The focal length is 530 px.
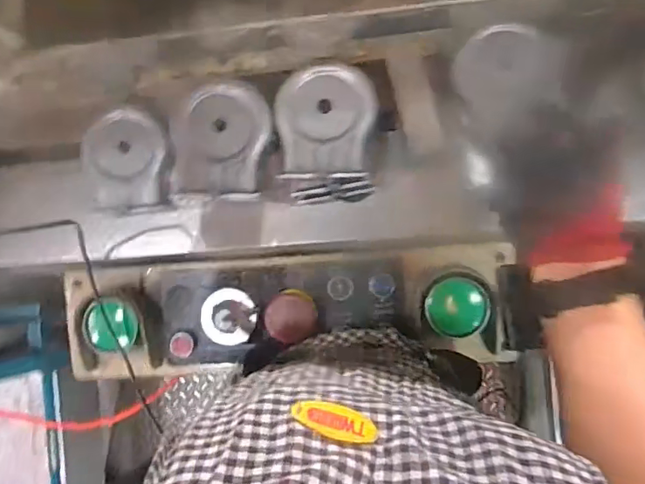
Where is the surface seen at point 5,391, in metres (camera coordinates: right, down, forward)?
(-0.605, 0.285, 0.978)

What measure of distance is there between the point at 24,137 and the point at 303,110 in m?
0.325

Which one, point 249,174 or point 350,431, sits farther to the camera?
point 249,174

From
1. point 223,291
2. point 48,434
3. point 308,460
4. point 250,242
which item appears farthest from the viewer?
point 48,434

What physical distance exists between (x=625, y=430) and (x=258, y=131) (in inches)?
15.20

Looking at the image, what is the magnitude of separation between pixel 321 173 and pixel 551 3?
24.2 cm

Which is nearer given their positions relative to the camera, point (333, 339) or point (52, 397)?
point (333, 339)

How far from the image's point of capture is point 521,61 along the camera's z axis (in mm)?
507

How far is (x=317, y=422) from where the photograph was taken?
279 mm

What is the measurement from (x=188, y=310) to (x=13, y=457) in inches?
24.89

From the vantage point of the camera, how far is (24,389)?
1.001 m

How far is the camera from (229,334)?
63.4 cm

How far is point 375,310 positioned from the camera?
2.076 ft

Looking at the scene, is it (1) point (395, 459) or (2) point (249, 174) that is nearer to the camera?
(1) point (395, 459)

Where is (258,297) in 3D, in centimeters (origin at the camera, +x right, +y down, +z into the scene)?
(-7.9, 6.9, 64.9)

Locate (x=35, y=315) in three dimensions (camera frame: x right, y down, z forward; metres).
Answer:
(-0.567, 0.145, 1.023)

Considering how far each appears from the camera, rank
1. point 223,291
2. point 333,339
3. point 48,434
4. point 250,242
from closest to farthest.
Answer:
point 333,339, point 250,242, point 223,291, point 48,434

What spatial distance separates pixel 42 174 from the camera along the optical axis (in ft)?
2.029

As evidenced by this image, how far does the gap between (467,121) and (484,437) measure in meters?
0.351

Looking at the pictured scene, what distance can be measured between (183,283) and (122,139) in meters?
0.184

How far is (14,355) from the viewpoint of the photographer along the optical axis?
0.970 meters

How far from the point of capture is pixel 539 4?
0.476 meters

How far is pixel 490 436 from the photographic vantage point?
0.932 ft
